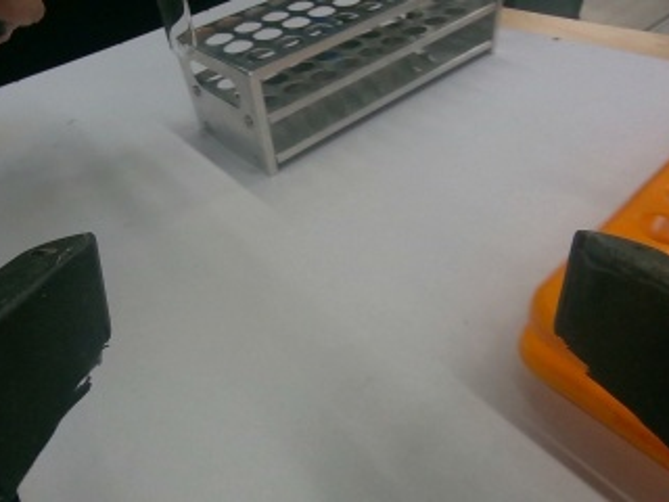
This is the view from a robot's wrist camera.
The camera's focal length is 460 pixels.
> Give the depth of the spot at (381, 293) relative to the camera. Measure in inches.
9.1 inches
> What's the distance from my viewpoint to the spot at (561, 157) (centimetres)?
29.7 centimetres
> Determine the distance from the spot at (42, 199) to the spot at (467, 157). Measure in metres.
0.299 metres
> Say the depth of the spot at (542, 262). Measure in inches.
9.3 inches
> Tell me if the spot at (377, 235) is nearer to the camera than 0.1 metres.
no
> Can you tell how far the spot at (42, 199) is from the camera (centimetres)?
31.1 centimetres
